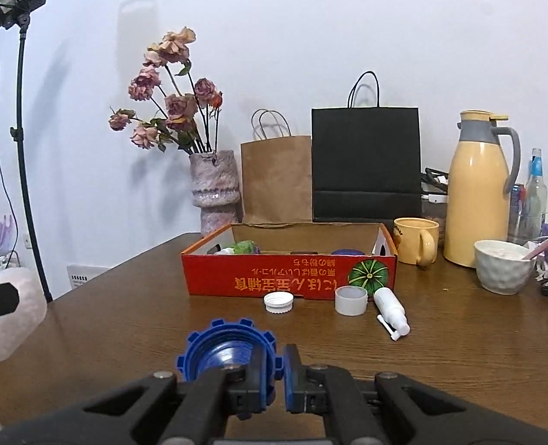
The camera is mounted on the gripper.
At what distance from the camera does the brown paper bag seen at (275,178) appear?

Around 82.6 centimetres

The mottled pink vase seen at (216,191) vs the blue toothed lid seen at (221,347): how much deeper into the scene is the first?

Around 69.7 centimetres

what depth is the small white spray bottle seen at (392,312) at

Around 35.9 centimetres

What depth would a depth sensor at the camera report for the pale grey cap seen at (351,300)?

Around 39.8 centimetres

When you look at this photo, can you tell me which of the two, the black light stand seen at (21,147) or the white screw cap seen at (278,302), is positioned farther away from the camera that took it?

The black light stand

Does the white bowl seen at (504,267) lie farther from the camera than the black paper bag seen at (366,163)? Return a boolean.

False

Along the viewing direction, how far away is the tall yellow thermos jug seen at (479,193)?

Around 51.3 centimetres

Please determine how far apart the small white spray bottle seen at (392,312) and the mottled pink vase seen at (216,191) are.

Around 58.8 centimetres

